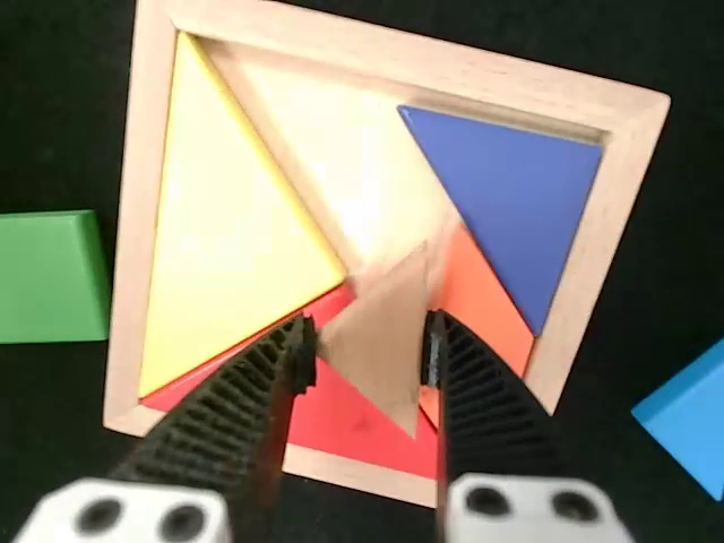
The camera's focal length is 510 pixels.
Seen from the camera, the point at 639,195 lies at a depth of 13 centimetres.
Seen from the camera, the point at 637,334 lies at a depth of 14 centimetres.
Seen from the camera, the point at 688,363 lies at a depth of 14 centimetres.
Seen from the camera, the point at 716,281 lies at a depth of 13 centimetres.
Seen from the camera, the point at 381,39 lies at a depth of 12 centimetres.
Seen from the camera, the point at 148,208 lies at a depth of 13 centimetres.
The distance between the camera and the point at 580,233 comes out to 13 centimetres.
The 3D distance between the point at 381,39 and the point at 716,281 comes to 11 centimetres.
